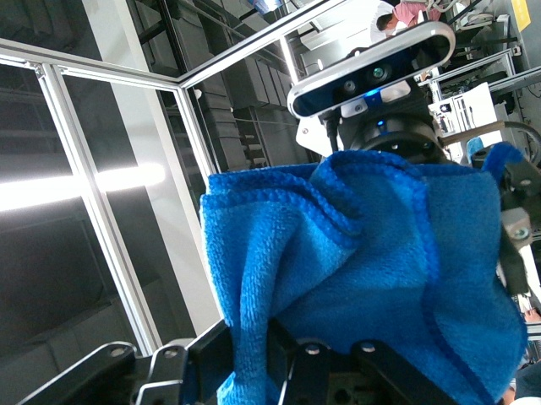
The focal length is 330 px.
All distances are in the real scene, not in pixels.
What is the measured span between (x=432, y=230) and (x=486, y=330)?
0.04 meters

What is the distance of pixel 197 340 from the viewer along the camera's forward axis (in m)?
0.11

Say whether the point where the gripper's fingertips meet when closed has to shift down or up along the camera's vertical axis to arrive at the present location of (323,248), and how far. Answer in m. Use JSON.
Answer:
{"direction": "up", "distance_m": 0.044}

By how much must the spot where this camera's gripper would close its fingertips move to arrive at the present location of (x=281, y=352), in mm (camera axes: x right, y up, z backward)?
(14, 12, 59)

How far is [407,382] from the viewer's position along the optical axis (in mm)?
83

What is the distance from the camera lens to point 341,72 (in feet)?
0.65

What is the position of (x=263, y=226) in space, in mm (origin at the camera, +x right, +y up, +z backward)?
(-3, -8, -114)

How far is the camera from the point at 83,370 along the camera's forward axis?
0.298 ft

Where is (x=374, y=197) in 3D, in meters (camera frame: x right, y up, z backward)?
(0.039, 0.003, -0.124)

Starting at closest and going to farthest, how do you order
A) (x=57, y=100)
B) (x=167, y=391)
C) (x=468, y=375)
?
(x=167, y=391)
(x=468, y=375)
(x=57, y=100)

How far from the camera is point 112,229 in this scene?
0.72 meters

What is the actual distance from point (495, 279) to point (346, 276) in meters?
0.06

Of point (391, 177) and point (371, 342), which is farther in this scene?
point (391, 177)

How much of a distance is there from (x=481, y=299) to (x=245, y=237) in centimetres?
9.4

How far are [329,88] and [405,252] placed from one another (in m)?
0.12

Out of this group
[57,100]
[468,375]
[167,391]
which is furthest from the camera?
[57,100]

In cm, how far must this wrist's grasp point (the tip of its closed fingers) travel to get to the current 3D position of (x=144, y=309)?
66.0

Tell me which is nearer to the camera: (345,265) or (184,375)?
(184,375)

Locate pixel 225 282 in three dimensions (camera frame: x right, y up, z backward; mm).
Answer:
(-17, -28, -115)

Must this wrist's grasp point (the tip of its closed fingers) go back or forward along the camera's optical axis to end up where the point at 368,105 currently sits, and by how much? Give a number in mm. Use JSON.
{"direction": "forward", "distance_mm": 52}

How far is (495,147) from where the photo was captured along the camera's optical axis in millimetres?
154

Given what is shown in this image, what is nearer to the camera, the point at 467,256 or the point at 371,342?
the point at 371,342

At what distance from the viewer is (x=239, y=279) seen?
116 millimetres

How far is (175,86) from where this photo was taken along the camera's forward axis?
1.07m

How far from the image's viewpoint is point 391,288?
0.12 meters

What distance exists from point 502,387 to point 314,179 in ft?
0.35

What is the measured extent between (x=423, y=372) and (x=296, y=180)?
8.5 centimetres
